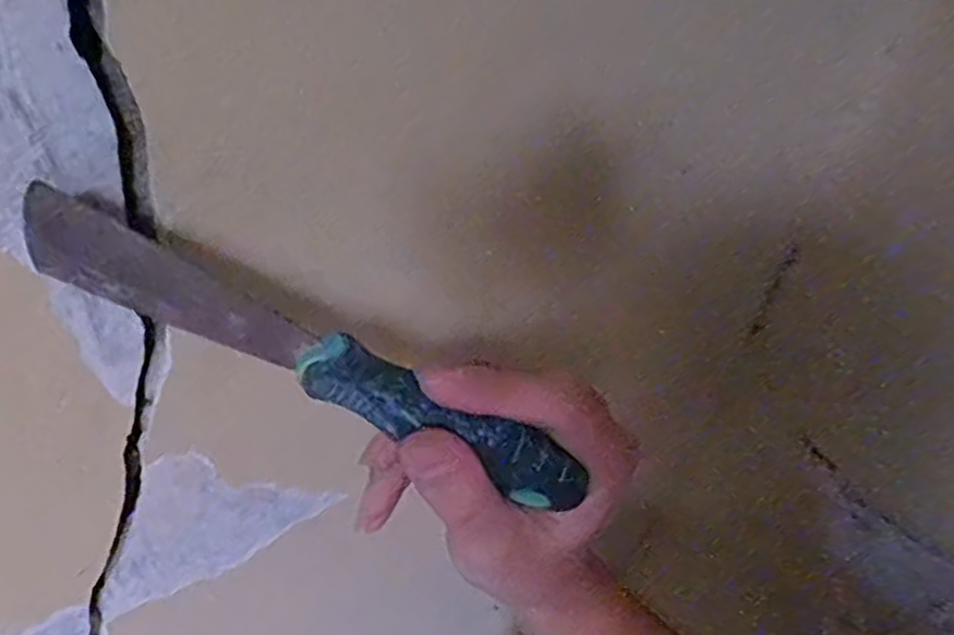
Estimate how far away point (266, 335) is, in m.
0.232
